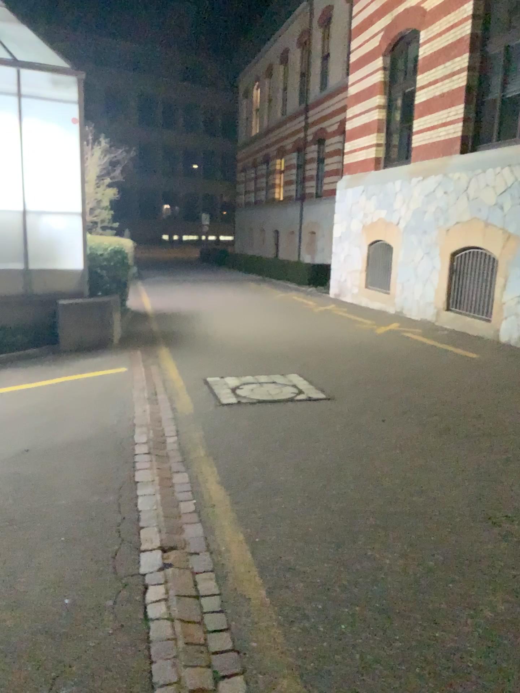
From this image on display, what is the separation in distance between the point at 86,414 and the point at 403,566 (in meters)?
2.98

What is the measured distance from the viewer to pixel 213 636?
221 centimetres

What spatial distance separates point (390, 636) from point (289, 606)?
0.42m

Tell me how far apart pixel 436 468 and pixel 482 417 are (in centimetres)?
126

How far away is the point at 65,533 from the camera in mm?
2938

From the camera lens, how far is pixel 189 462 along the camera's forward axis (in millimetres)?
3891

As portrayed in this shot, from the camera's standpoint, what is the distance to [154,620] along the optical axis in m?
2.28

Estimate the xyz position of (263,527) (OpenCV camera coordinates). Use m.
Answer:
(0.02, 1.00, 3.05)

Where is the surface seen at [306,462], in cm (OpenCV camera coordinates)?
(32, 84, 392)

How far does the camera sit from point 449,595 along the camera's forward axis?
2471 mm

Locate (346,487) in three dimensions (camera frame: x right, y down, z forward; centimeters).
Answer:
(54, 91, 355)

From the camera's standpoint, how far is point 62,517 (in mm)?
3104

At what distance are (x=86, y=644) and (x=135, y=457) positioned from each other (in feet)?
5.82

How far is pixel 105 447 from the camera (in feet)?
13.4

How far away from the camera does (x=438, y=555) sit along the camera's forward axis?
2.79 metres

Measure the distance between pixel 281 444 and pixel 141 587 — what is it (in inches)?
75.6

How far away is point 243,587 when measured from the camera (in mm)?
2525
